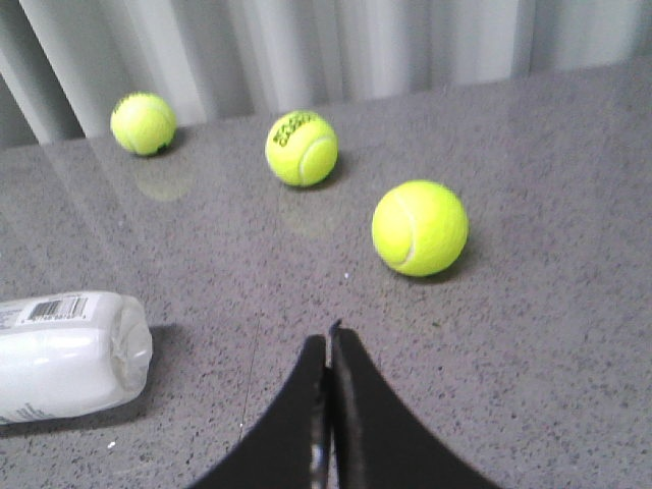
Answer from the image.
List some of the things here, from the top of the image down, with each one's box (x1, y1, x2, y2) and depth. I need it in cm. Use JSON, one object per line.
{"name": "yellow tennis ball", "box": [110, 93, 176, 156], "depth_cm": 54.7}
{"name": "yellow tennis ball", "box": [265, 110, 338, 186], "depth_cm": 44.5}
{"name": "yellow tennis ball", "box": [372, 180, 469, 276], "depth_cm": 33.3}
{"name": "white plastic bottle", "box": [0, 291, 152, 424], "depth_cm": 28.0}

